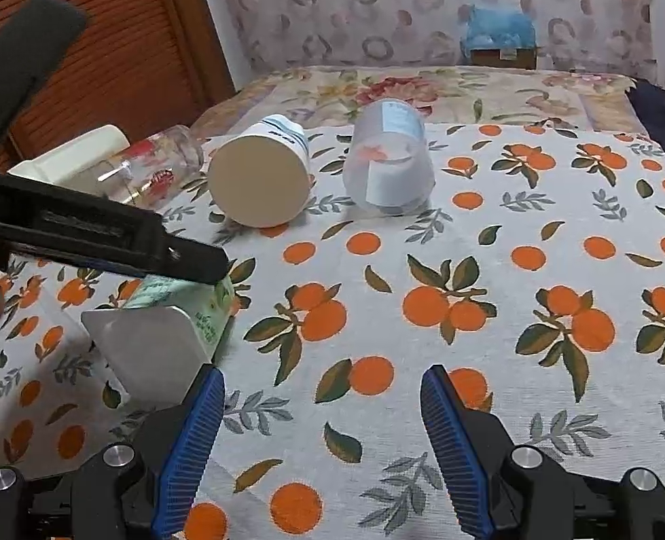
The distance between the camera and pixel (568,146) comes out to 11.9 in.
The distance between the camera and pixel (79,362) comes out to 9.2 in.
The distance between the camera and pixel (541,12) comes out to 60.4 in.
The distance between the camera and pixel (68,481) comes out to 2.7 in.
The distance between the camera and pixel (553,423) comes out to 5.9 in.
